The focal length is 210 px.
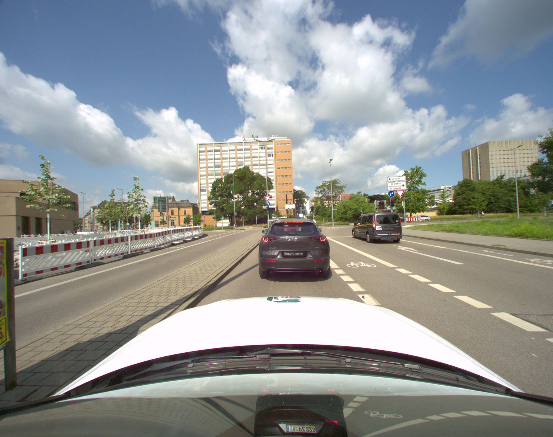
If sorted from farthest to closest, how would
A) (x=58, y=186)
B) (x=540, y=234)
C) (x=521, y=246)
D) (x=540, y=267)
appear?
(x=58, y=186) → (x=540, y=234) → (x=521, y=246) → (x=540, y=267)

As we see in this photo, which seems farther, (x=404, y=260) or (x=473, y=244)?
(x=473, y=244)

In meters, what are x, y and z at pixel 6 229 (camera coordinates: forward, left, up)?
(19.07, 24.03, -0.99)

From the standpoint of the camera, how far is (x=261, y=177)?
72.7 meters

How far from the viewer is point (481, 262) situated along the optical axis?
658 centimetres

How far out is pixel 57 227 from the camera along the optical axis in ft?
93.3

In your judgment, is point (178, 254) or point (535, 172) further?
point (535, 172)

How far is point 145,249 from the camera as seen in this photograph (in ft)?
39.4

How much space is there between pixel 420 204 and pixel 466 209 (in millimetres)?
22582

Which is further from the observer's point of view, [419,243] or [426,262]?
[419,243]

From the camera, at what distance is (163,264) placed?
775 cm

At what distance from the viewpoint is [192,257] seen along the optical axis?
29.0ft

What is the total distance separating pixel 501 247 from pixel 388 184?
11.8m

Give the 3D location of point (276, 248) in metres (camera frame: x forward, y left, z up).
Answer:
(4.87, 0.01, -0.69)

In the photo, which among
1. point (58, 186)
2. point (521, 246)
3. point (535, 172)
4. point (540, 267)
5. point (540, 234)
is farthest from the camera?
point (535, 172)

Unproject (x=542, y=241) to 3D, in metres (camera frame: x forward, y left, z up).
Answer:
(9.33, -12.23, -1.03)

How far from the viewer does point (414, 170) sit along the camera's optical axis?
60.2 m

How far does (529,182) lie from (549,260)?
84066 millimetres

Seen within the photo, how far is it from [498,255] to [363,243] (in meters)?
5.62

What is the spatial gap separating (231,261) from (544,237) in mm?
14605

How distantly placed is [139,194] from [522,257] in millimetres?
24384

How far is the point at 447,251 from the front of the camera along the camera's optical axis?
870 centimetres

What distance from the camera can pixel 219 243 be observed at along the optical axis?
14.3 m
